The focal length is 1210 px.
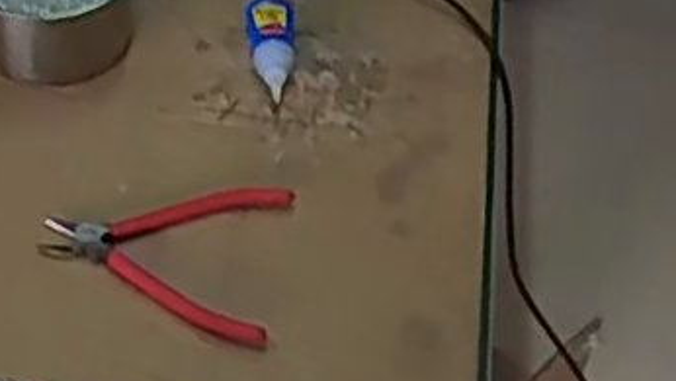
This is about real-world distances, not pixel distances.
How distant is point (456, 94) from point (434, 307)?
0.651ft

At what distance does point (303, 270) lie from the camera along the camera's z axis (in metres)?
0.758

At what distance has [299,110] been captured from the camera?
870mm

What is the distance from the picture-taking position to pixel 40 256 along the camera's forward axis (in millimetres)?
759

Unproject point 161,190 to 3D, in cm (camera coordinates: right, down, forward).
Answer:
(-11.9, 0.0, 80.7)

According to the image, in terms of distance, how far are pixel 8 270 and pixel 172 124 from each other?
165mm

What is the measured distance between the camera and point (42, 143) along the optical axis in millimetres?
820

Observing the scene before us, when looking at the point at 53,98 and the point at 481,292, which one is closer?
the point at 481,292

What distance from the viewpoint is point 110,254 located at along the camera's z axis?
2.467 feet

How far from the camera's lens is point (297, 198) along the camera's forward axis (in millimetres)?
801

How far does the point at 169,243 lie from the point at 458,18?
1.071 ft

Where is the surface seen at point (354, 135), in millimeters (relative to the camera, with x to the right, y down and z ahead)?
(12, -39, 862)

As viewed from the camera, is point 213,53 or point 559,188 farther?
point 559,188

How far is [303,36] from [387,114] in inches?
4.06

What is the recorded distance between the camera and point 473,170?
0.845m

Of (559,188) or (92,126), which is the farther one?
(559,188)

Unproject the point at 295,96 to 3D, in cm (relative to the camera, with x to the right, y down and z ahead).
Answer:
(-3.1, -6.8, 88.1)

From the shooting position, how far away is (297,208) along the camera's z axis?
79.3 centimetres

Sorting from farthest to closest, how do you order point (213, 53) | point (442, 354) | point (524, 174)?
point (524, 174) → point (213, 53) → point (442, 354)

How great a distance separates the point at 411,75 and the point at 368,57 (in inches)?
1.52

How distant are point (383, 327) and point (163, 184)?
7.16 inches

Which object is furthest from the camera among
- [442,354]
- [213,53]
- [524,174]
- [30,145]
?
[524,174]

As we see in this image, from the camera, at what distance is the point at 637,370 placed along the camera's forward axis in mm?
1716
